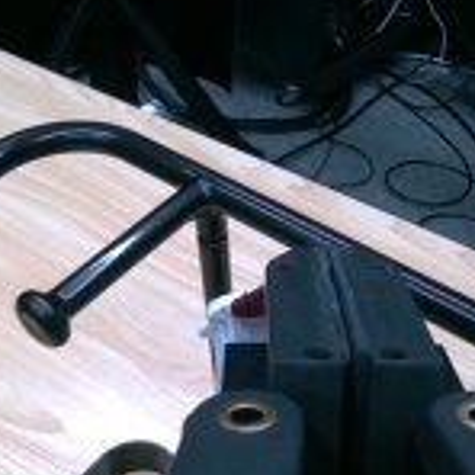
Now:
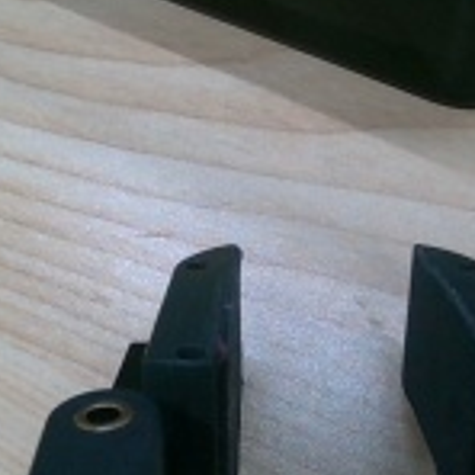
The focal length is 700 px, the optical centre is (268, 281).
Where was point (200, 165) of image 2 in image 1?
out of view
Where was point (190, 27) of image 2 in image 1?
out of view
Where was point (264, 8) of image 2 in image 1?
out of view
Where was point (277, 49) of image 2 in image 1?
out of view
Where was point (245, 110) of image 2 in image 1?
out of view
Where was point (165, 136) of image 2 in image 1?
out of view
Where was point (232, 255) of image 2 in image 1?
on the gripper
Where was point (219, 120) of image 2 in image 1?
out of view
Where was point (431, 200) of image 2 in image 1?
out of view
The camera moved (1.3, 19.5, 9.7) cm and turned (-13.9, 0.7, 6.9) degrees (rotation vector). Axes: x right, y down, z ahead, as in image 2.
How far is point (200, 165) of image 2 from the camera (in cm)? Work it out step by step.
Match in image 1: out of view, so can't triangulate
Depth ≈ 13.6 cm
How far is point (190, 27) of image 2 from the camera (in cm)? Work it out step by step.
Match in image 1: out of view, so can't triangulate
Depth ≈ 15.6 cm
